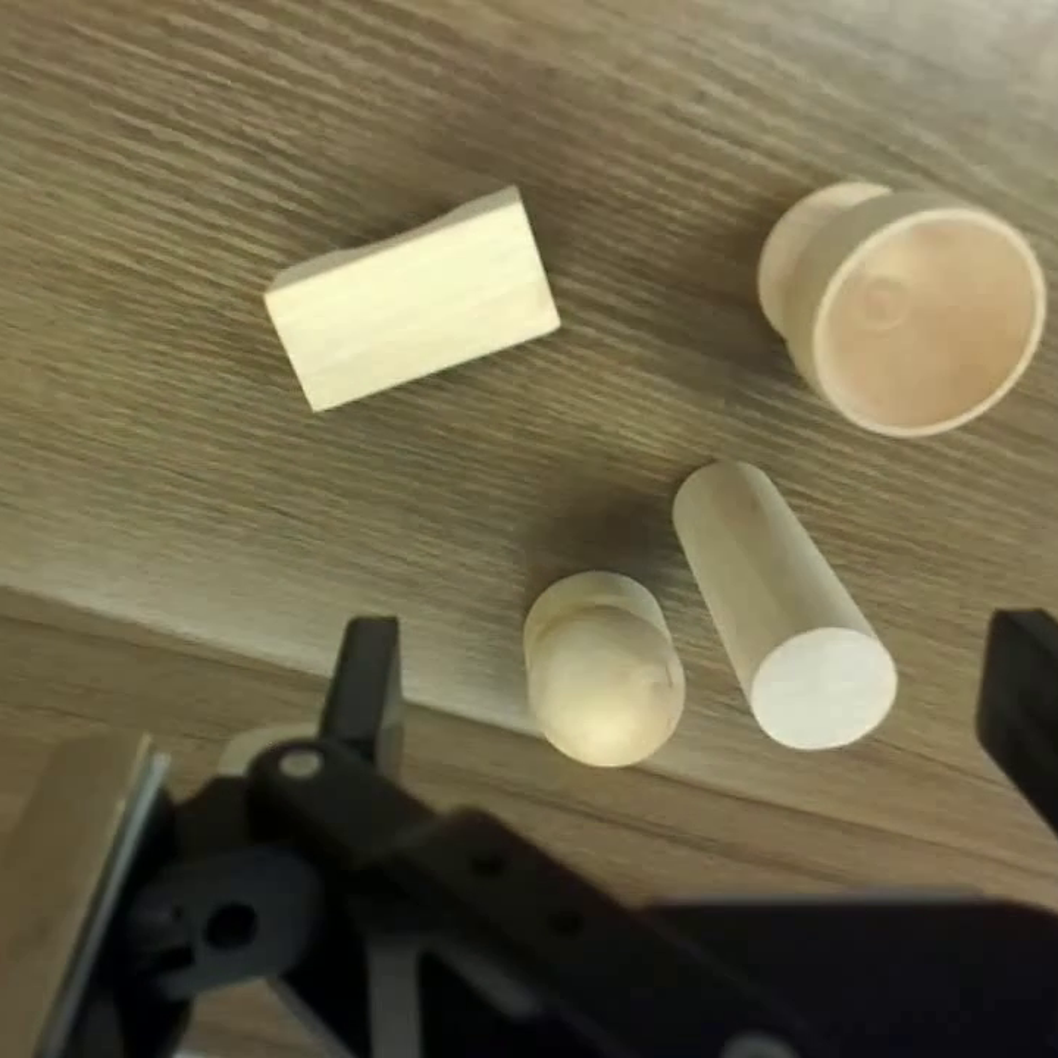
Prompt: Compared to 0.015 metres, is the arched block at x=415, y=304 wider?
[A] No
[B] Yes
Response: B

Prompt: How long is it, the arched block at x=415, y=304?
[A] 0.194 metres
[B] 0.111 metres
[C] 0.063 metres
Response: C

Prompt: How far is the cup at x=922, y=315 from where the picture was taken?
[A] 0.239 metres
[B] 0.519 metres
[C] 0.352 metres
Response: A

